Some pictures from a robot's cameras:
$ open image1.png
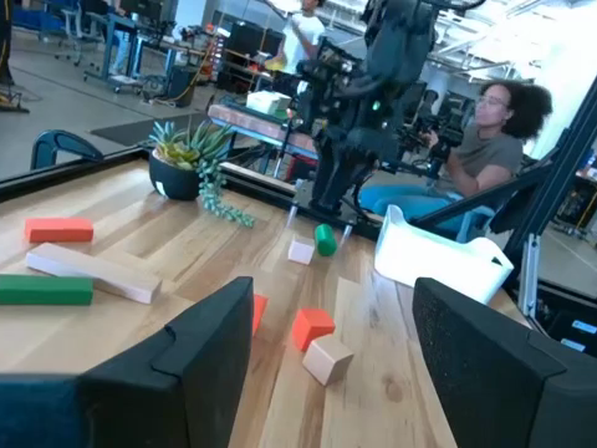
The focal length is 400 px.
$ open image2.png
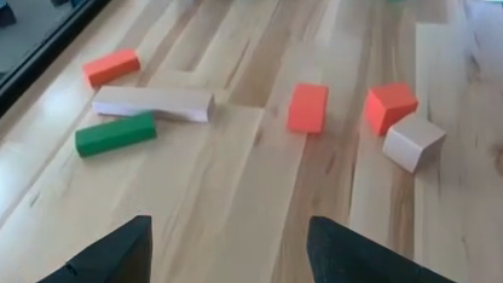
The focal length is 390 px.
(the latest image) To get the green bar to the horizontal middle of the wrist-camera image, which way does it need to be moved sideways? right
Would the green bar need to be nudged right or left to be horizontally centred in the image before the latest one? right
